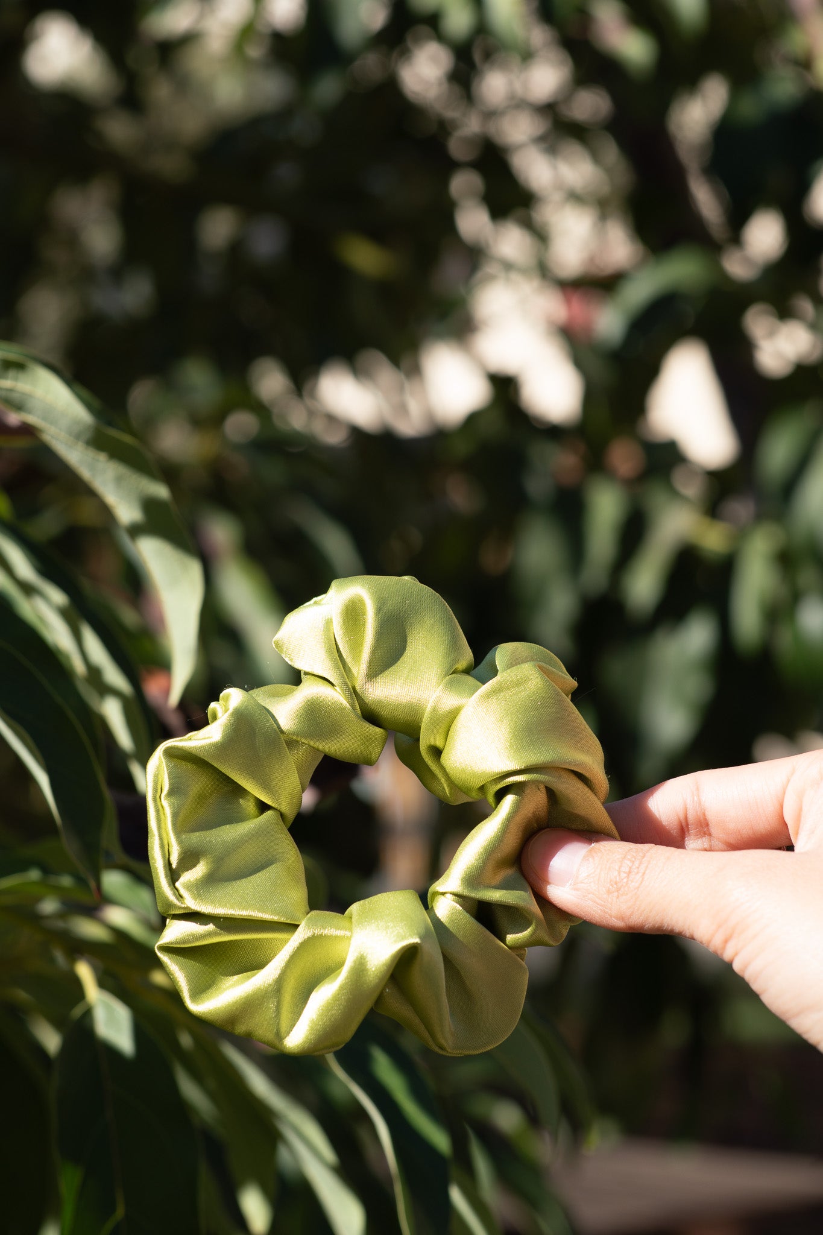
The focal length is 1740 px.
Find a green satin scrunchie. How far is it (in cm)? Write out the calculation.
Location: (381, 935)
Opposite edges: (233, 1032), (500, 646)
Size in the image = √((500 − 233)² + (1032 − 646)²) = 469 px
Physical size ≈ 11.0 cm
Depth = focal length × physical size / size in the image = 1740 × 11.0 / 469 = 40.8 cm
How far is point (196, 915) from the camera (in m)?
0.400
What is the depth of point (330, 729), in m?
0.418
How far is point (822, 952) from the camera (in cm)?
38.2
